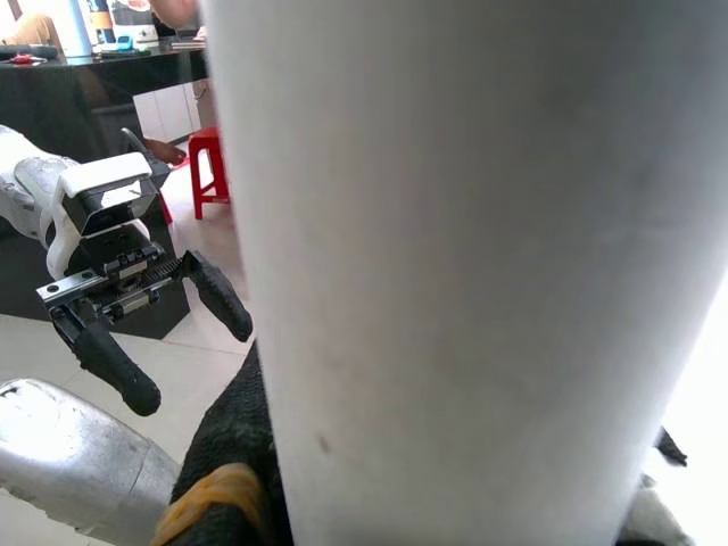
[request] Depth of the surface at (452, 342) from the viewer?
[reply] About 0.053 meters
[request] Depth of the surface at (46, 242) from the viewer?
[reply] About 0.304 meters
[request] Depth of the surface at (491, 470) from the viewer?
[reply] About 0.060 meters
